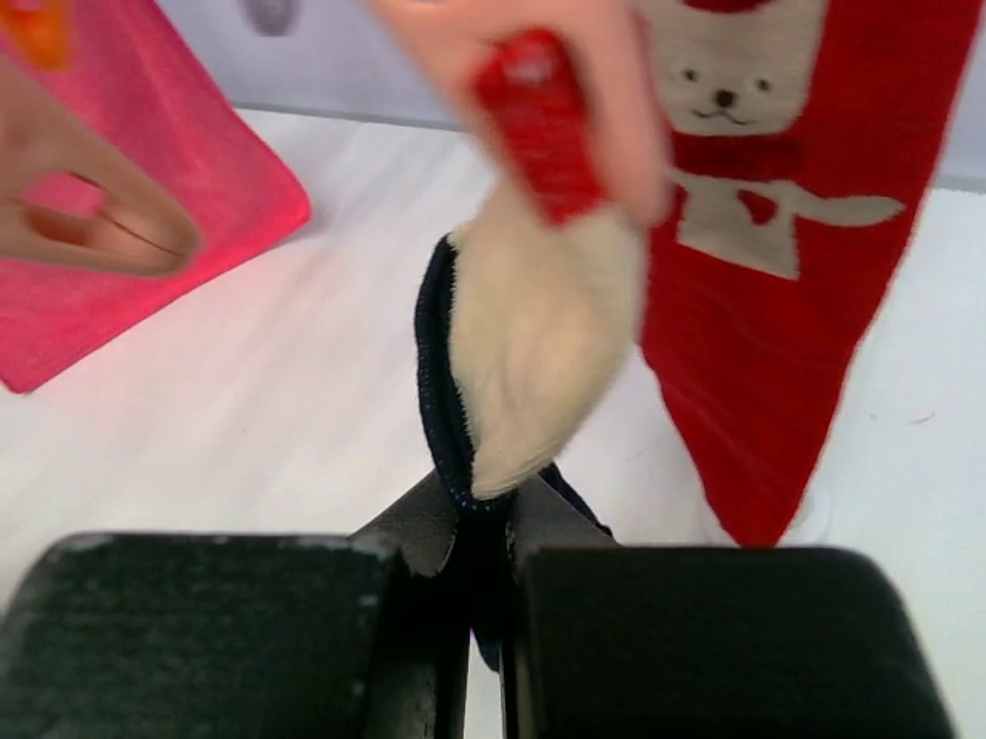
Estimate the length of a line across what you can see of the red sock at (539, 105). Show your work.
Physical size ≈ 2.8 cm
Edges: (505, 44), (595, 205)
Size in the image = √((595 − 505)² + (205 − 44)²) = 184 px
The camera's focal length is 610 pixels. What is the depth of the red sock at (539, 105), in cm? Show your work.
Distance = focal length × physical size ÷ size in the image = 610 × 2.8 ÷ 184 = 9.3 cm
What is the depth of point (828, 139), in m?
0.132
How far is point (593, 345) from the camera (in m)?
0.088
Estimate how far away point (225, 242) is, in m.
0.501
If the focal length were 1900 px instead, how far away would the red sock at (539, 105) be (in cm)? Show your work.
Distance = focal length × physical size ÷ size in the image = 1900 × 2.8 ÷ 184 = 28.9 cm
